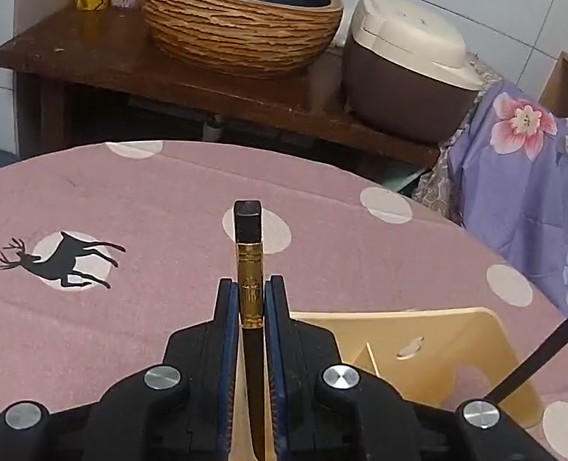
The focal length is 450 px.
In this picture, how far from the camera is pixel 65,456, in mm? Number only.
64

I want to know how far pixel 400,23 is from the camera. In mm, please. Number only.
607

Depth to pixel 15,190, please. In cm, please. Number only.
40

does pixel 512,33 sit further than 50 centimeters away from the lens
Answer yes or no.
yes

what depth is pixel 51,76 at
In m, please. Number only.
0.68

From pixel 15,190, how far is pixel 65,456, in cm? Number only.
42

